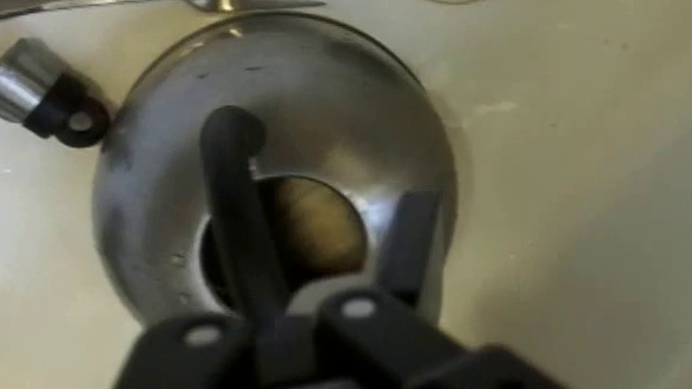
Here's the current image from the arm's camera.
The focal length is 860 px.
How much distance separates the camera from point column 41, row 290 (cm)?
Its depth is about 54.0 cm.
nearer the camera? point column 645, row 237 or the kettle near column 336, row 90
the kettle near column 336, row 90
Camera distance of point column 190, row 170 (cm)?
Somewhere near 41.4 cm.
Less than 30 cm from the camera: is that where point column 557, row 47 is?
No.
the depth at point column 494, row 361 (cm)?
Point column 494, row 361 sits about 9.7 cm away.
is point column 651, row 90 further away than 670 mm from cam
No.
